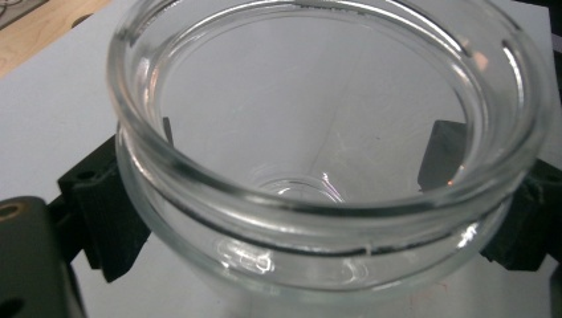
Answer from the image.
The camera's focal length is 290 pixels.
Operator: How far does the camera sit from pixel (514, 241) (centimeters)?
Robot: 7 cm.
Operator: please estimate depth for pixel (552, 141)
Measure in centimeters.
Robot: 23 cm.
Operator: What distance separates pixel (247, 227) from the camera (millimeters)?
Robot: 61 mm.
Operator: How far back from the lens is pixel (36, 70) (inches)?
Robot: 11 in.
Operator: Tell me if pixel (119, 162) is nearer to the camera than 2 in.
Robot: No.
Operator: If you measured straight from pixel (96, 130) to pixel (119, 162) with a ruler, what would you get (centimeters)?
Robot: 20 cm.
